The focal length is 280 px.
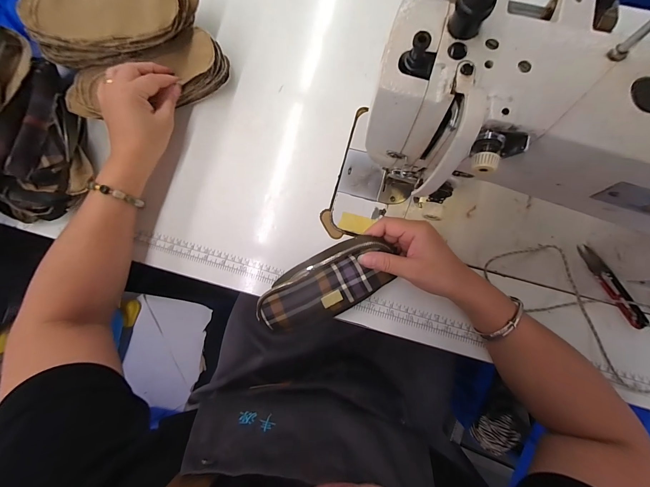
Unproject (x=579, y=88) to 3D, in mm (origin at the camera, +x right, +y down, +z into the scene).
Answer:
(142, -87, 157)

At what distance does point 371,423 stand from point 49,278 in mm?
393

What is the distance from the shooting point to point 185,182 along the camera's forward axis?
397 millimetres

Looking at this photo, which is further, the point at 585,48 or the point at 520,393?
the point at 520,393

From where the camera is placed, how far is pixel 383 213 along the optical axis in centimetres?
38.3

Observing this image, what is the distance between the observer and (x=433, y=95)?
0.558 ft

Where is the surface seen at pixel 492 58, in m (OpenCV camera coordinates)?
(0.099, -0.109, 0.167)

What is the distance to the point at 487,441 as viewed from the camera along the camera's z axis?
0.65m

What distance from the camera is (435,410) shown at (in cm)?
49.7

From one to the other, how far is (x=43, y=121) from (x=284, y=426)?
1.529 ft

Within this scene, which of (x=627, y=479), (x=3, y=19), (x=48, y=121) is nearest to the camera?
(x=627, y=479)

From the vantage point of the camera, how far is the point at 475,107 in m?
0.14

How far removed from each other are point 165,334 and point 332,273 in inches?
22.10

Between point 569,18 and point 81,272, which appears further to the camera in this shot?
point 81,272

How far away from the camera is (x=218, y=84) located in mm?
396

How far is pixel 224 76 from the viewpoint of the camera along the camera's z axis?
39.3 cm

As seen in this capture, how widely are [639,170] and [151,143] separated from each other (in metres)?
0.46

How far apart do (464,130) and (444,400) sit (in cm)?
53.1

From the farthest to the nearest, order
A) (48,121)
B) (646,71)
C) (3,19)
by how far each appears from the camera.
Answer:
1. (3,19)
2. (48,121)
3. (646,71)

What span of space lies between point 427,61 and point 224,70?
1.064 ft

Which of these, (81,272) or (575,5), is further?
(81,272)

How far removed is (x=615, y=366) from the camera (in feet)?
1.12

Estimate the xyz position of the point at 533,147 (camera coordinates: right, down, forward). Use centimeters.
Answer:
(13.3, -6.1, 17.9)
